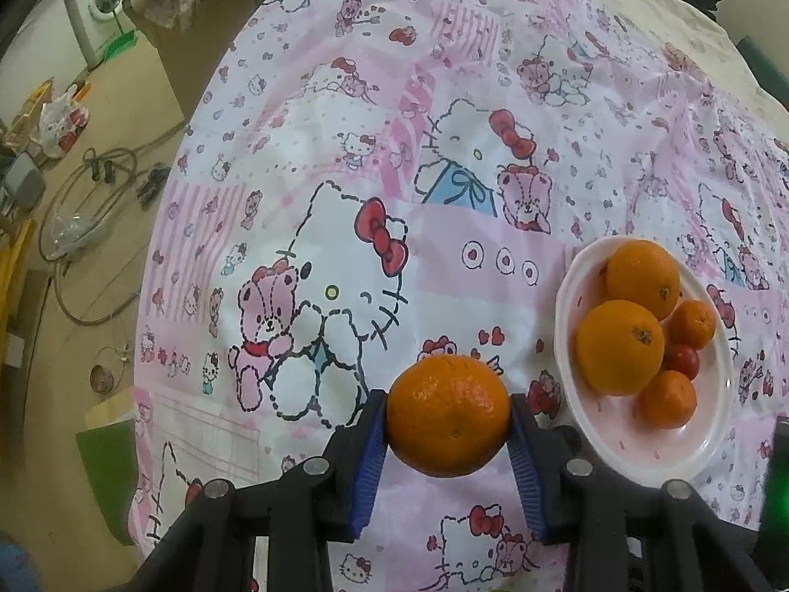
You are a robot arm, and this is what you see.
Grasp planning: width of the tangerine @ (448, 403)? Answer in metres. Format: JSON
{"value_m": 0.039}
How far off is the mandarin @ (641, 272) from the tangerine @ (448, 403)? Answer in metres. Format: JSON
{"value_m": 0.185}
Which is at a greater distance from the camera, the tangerine @ (448, 403) or the pink Hello Kitty cloth? Format: JSON
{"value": "pink Hello Kitty cloth"}
